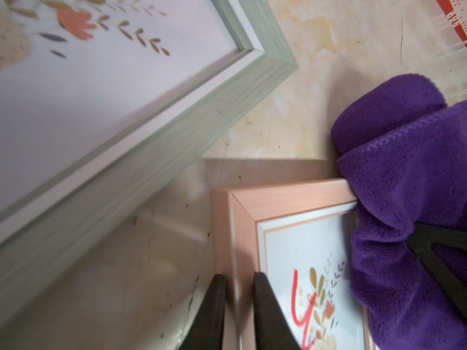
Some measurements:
1. I want to add a text label beside the red scribble at (305, 321) on its side facing the gripper. Should it go to the left or right of the red scribble at (305, 321)?
left
2. If the arm reached for the image centre instead of the limp purple cloth at (426, 162), which way would it be off from the limp purple cloth at (426, 162), left or right?
left
